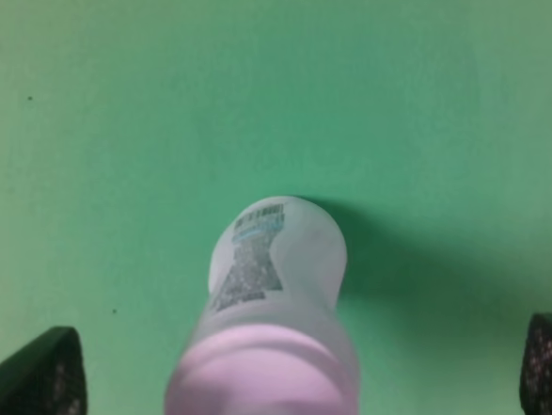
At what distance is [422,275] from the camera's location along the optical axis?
233 mm

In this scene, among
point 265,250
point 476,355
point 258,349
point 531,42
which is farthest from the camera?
point 476,355

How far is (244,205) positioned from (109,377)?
0.312ft

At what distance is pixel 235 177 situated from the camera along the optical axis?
22.7cm

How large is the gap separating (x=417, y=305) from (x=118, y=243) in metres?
0.12

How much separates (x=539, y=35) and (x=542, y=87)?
0.063ft

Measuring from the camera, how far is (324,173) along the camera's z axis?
226 mm

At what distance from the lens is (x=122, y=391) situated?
24.8 centimetres

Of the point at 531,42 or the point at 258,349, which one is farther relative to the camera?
the point at 531,42

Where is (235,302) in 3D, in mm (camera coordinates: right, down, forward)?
(-9, 22, 134)

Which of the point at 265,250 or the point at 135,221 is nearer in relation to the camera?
the point at 265,250

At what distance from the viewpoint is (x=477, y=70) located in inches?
8.49

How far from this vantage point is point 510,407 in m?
0.24

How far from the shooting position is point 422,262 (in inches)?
9.14

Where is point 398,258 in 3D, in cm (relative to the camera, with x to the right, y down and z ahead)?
(5.0, 2.1, 23.2)

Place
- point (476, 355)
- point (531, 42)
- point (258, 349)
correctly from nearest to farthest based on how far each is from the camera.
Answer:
point (258, 349), point (531, 42), point (476, 355)

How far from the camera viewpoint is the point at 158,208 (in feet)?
0.76

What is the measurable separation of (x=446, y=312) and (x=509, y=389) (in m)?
0.04

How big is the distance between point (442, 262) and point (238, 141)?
95 millimetres

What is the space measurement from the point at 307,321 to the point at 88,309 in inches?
5.64

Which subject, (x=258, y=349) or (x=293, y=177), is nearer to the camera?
(x=258, y=349)

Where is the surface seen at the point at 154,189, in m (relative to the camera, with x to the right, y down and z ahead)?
(-0.048, -0.007, 0.229)

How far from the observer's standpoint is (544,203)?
0.23m
